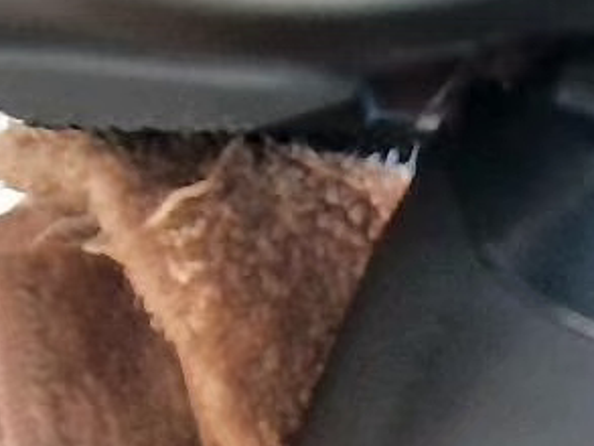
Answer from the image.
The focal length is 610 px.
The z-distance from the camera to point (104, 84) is 2.5 inches.
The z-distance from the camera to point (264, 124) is 2.7 inches.
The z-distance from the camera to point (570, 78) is 2.2 inches.
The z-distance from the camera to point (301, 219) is 2.9 inches.
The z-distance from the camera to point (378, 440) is 2.1 inches.
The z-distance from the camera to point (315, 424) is 2.4 inches.
